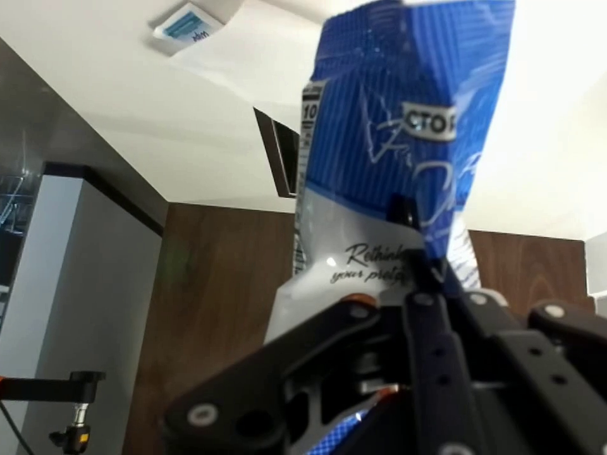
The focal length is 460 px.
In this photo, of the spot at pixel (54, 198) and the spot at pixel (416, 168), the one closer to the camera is the spot at pixel (416, 168).
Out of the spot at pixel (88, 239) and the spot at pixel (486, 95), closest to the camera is the spot at pixel (486, 95).
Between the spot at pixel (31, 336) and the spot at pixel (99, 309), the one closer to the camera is the spot at pixel (31, 336).
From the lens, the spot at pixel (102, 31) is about 1.3 ft away.
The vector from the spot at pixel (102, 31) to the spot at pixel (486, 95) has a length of 1.1 ft.
